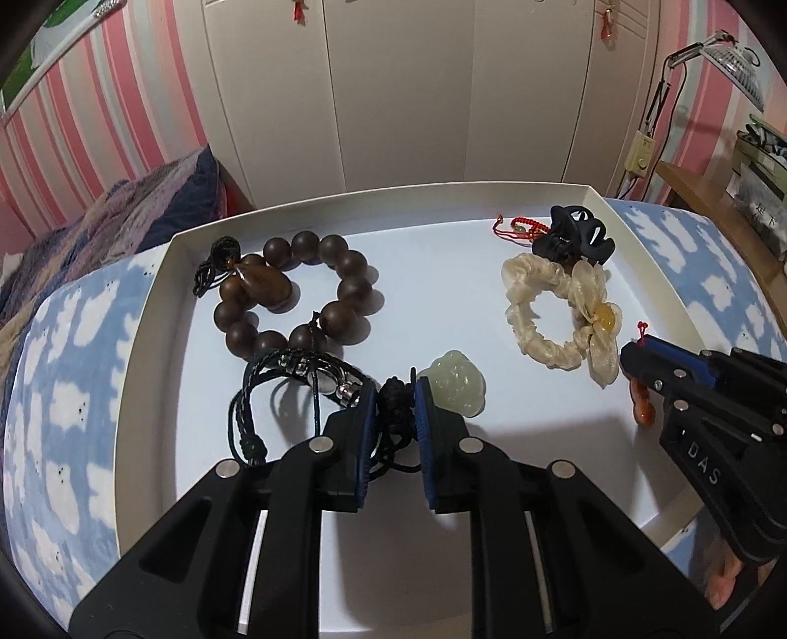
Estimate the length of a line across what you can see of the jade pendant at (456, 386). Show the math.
Actual span ≈ 3.4 cm
Endpoints: (438, 357), (476, 416)
Span in pixels = √((476 − 438)² + (416 − 357)²) = 70 px
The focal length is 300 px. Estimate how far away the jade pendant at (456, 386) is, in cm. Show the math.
Distance from the camera = focal length × actual span ÷ span in pixels = 300 × 3.4 ÷ 70 = 14.6 cm
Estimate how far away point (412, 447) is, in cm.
12.7
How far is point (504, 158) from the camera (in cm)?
89.1
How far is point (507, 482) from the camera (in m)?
0.060
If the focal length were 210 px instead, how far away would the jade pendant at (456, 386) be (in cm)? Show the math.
Distance from the camera = focal length × actual span ÷ span in pixels = 210 × 3.4 ÷ 70 = 10.2 cm
